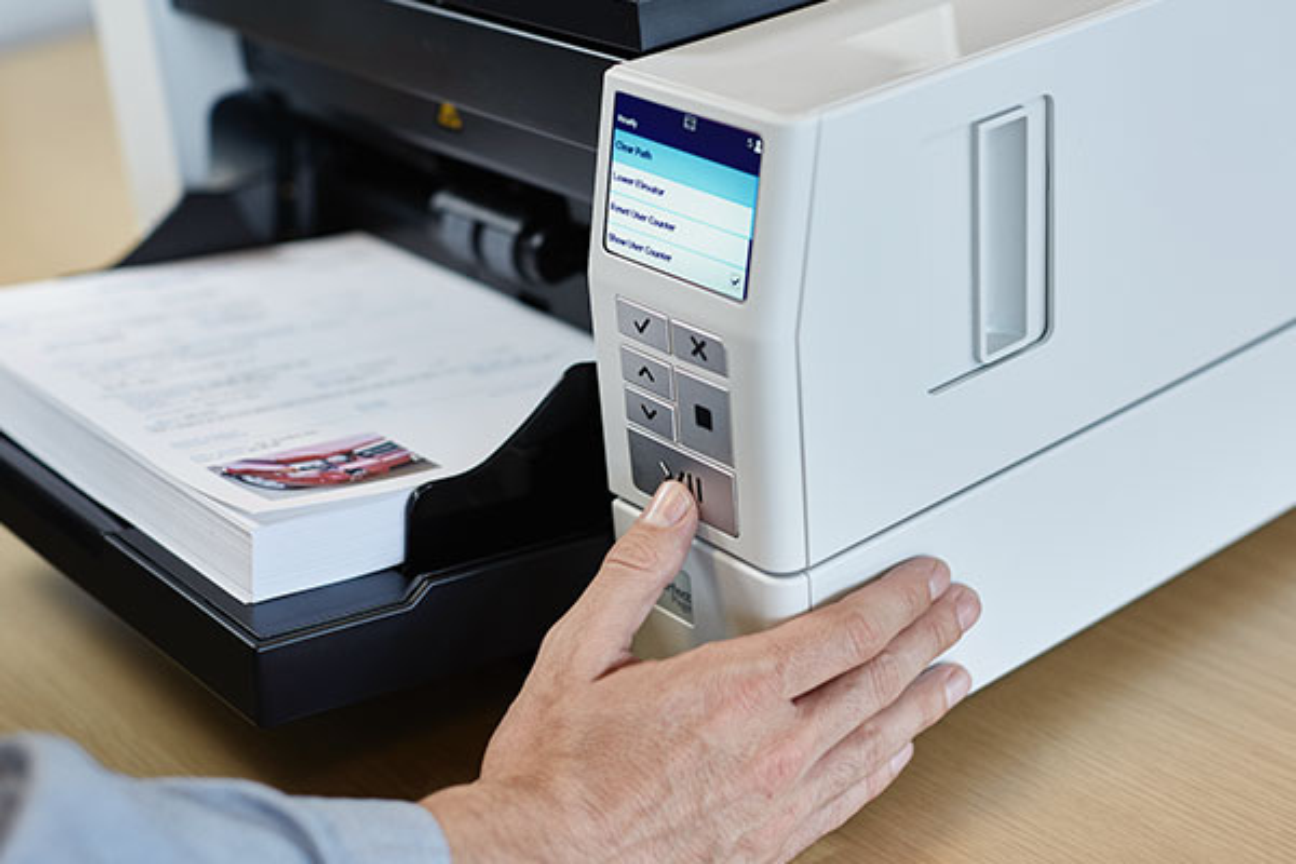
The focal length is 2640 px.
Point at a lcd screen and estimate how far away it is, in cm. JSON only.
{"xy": [683, 195], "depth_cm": 86.7}
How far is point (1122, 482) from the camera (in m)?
0.98
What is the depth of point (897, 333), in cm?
87.4
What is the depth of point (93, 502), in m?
1.02
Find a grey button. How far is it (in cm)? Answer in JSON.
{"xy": [690, 476], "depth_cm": 90.3}
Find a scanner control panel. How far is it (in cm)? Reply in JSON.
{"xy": [679, 409], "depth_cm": 89.2}
